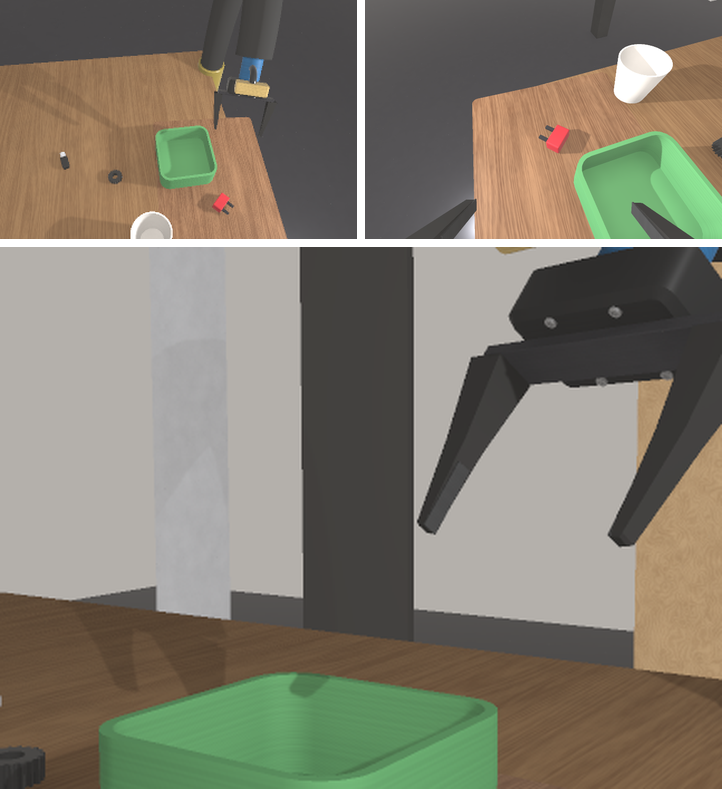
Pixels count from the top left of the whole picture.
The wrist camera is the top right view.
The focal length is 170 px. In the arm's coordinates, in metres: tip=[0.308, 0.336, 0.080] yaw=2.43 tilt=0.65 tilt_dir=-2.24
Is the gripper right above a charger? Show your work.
Charger: pixel (556, 137)
Going straight down, the gripper lands at: (556, 221)
Gap right in the image ≈ -0.002 m
Gap up in the image ≈ 0.119 m
Image right, in the arm's axes = (cos(yaw), sin(yaw)) = (cos(2.43), sin(2.43)) = (-0.757, 0.653)
Image up, in the arm's axes = (-sin(yaw), cos(yaw)) = (-0.653, -0.757)
Move = gap right * image right + gap up * image up = -0.002 * (-0.757, 0.653) + 0.119 * (-0.653, -0.757) = (-0.076, -0.091) m
Target = tip + move = (0.308, 0.336) + (-0.076, -0.091) = (0.232, 0.245) m
Length of the move = sqrt((-0.076)^2 + (-0.091)^2) = 0.119 m
Lined up (within 0.02 m)? 0.119 >= 0.02, so no
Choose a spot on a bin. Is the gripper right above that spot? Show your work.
Bin: pixel (660, 188)
Going straight down, the gripper lands at: (556, 221)
Gap right in the image ≈ 0.151 m
Gap up in the image ≈ 0.046 m
Image right, in the arm's axes = (cos(yaw), sin(yaw)) = (cos(2.43), sin(2.43)) = (-0.757, 0.653)
Image up, in the arm's axes = (-sin(yaw), cos(yaw)) = (-0.653, -0.757)
Move = gap right * image right + gap up * image up = 0.151 * (-0.757, 0.653) + 0.046 * (-0.653, -0.757) = (-0.144, 0.064) m
Target = tip + move = (0.308, 0.336) + (-0.144, 0.064) = (0.164, 0.400) m
Length of the move = sqrt((-0.144)^2 + 0.064^2) = 0.158 m
Lined up (within 0.02 m)? 0.158 >= 0.02, so no
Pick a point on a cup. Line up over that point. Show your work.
Cup: pixel (641, 64)
Going straight down, the gripper lands at: (556, 221)
Gap right in the image ≈ 0.163 m
Gap up in the image ≈ 0.270 m
Image right, in the arm's axes = (cos(yaw), sin(yaw)) = (cos(2.43), sin(2.43)) = (-0.757, 0.653)
Image up, in the arm's axes = (-sin(yaw), cos(yaw)) = (-0.653, -0.757)
Move = gap right * image right + gap up * image up = 0.163 * (-0.757, 0.653) + 0.270 * (-0.653, -0.757) = (-0.300, -0.098) m
Target = tip + move = (0.308, 0.336) + (-0.300, -0.098) = (0.008, 0.238) m
Length of the move = sqrt((-0.300)^2 + (-0.098)^2) = 0.316 m
Lined up to begin with (within 0.02 m)? 0.316 >= 0.02, so no
